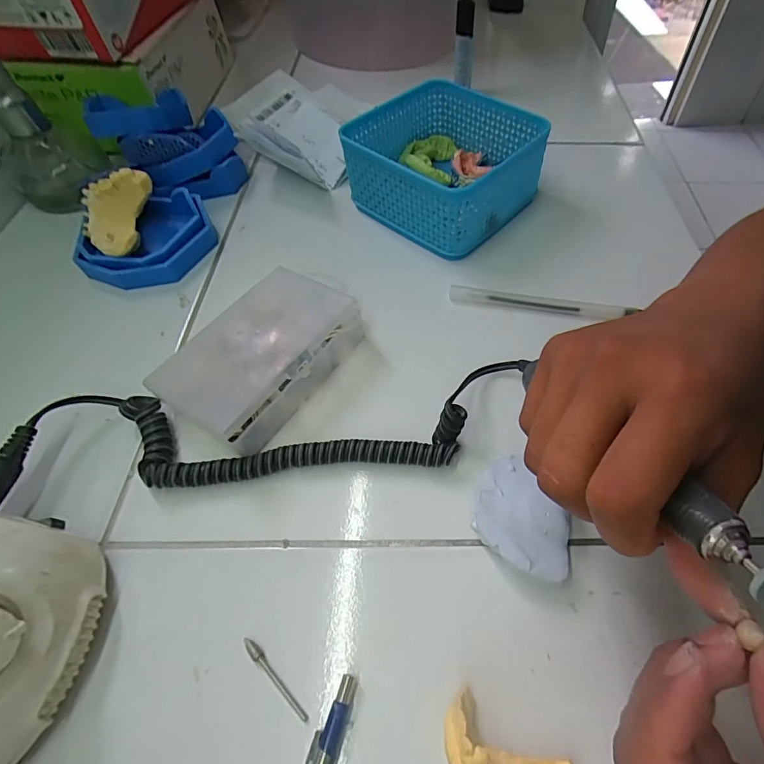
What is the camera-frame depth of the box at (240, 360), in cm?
27.7
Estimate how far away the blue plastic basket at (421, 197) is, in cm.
36.9
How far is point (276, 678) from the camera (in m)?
0.20
